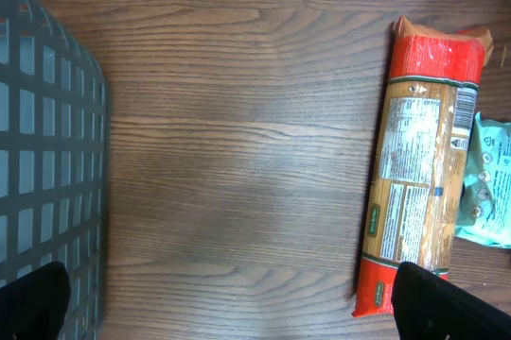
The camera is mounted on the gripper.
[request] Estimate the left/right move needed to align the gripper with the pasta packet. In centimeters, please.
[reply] Right by 18.5 cm
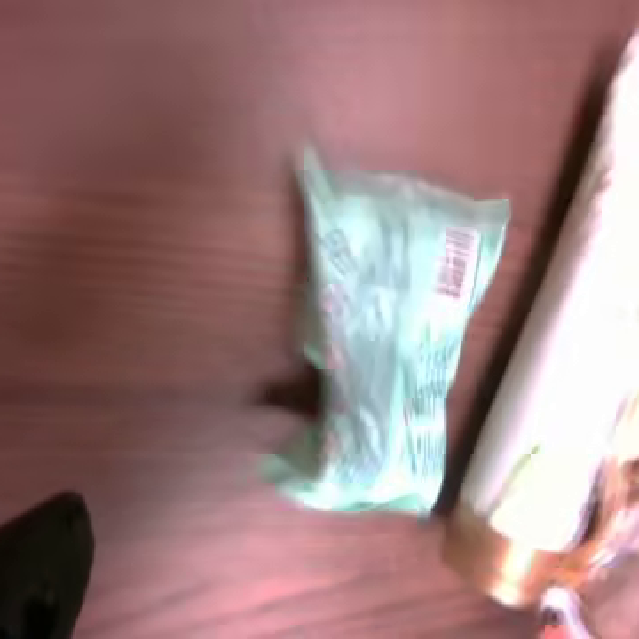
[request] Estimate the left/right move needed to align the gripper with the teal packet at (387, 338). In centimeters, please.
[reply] Right by 1.0 cm
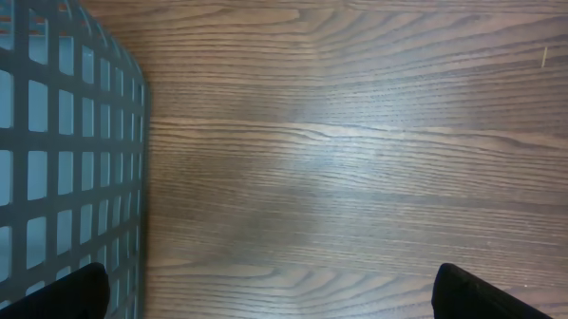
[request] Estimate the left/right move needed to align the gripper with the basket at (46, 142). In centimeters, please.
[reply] Left by 13.2 cm
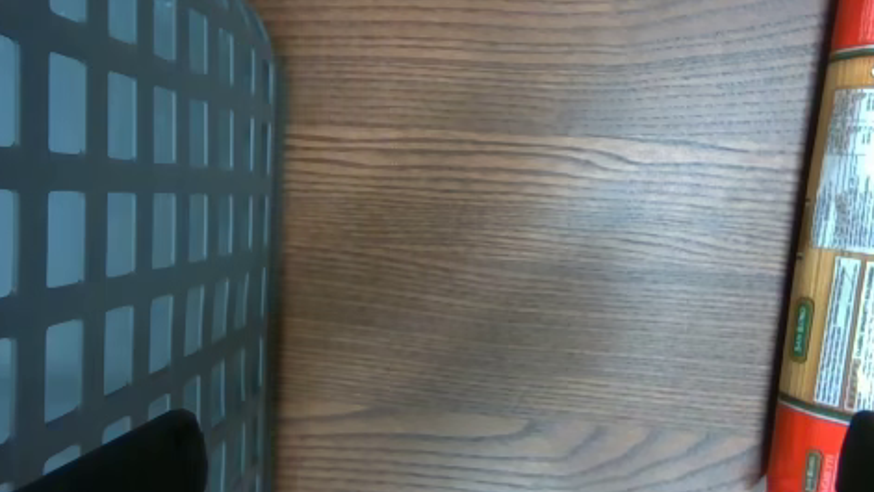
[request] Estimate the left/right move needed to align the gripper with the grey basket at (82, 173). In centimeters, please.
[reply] Left by 13.2 cm
